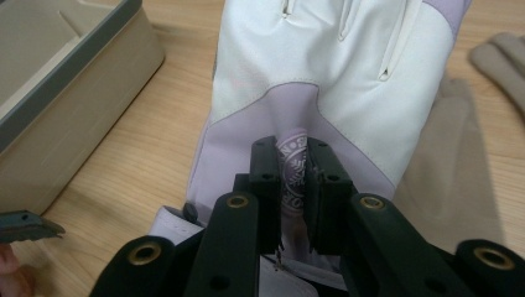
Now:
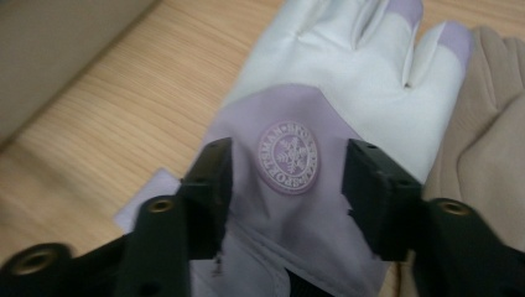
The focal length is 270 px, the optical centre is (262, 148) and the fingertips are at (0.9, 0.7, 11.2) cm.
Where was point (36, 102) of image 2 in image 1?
[81, 155]
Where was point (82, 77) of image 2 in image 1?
[112, 131]
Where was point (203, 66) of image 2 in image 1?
[205, 110]
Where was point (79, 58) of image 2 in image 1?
[109, 117]
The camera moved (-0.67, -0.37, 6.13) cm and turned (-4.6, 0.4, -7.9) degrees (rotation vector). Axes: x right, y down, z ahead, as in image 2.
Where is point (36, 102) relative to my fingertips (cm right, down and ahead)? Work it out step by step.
Match in image 1: (81, 155)
Lens distortion: small
Corrected for the turn = (81, 155) rotated by (4.6, -0.4, 7.9) degrees = (80, 108)
Disparity in x = 80 - 36 = 44 px
Pixels from centre = 80 - 262 = -182 px
Depth = (focal length · move right - pixels from centre · move ahead) / disparity = (270 · (-0.67) - (-182) · 6.13) / 44 = (-180.9 - (-1115.66)) / 44 = 934.76 / 44 = 21.2 cm
Right of the camera ≈ -17.9 cm
Down from the camera ≈ -3.7 cm
Offset = (right, down, depth) - fingertips = (-17.9, -3.7, 21.2) - (0.9, 0.7, 11.2) = (-18.8, -4.4, 10.0) cm
Is that point where the fingertips would close? no
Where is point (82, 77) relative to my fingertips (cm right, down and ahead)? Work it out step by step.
Match in image 1: (112, 131)
Lens distortion: small
Corrected for the turn = (112, 131) rotated by (4.6, -0.4, 7.9) degrees = (113, 88)
Disparity in x = 113 - 82 = 31 px
Pixels from centre = 113 - 262 = -149 px
Depth = (focal length · move right - pixels from centre · move ahead) / disparity = (270 · (-0.67) - (-149) · 6.13) / 31 = (-180.9 - (-913.37)) / 31 = 732.47 / 31 = 23.6 cm
Right of the camera ≈ -15.9 cm
Down from the camera ≈ -6.3 cm
Offset = (right, down, depth) - fingertips = (-15.9, -6.3, 23.6) - (0.9, 0.7, 11.2) = (-16.8, -7.0, 12.4) cm
Is that point where the fingertips would close? no
